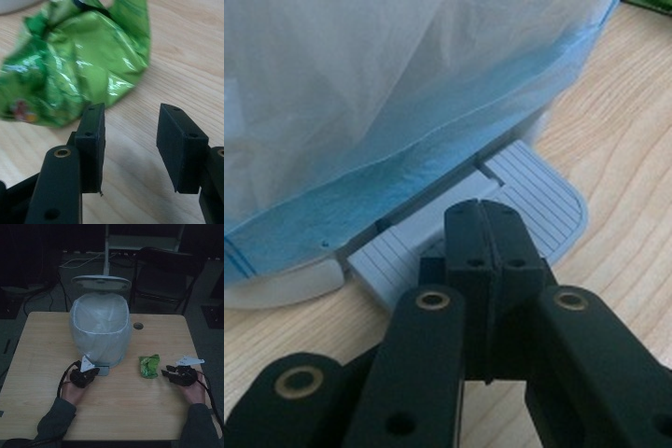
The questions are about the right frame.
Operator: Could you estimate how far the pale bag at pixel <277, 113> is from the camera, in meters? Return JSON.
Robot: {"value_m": 0.054}
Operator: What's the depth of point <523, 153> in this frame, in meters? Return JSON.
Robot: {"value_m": 0.120}
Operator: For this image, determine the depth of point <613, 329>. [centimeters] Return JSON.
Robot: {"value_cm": 6.3}
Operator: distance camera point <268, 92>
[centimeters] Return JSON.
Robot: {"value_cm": 5.1}
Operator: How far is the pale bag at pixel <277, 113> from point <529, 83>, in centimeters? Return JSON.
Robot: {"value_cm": 6.4}
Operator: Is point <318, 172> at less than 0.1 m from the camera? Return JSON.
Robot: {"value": true}
